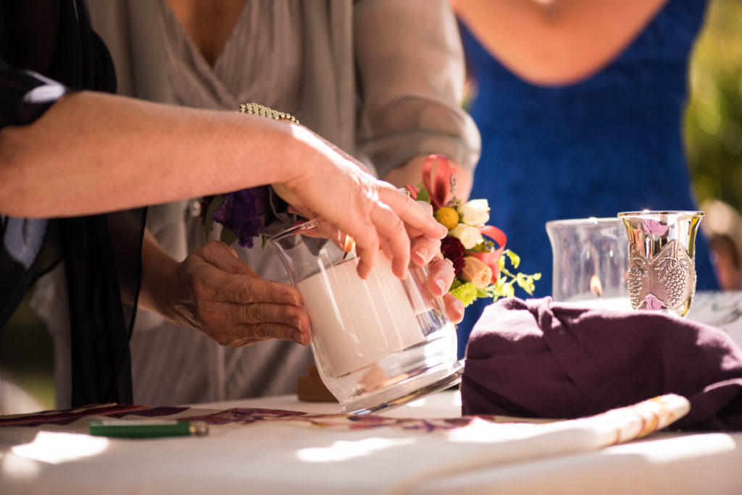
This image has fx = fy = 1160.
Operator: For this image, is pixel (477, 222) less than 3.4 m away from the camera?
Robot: yes
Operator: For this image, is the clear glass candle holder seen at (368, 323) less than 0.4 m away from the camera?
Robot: no
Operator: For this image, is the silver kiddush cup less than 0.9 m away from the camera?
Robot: no
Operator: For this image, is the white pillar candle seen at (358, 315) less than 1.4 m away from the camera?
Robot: yes
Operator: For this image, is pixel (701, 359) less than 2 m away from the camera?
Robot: yes
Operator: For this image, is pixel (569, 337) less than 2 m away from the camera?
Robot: yes
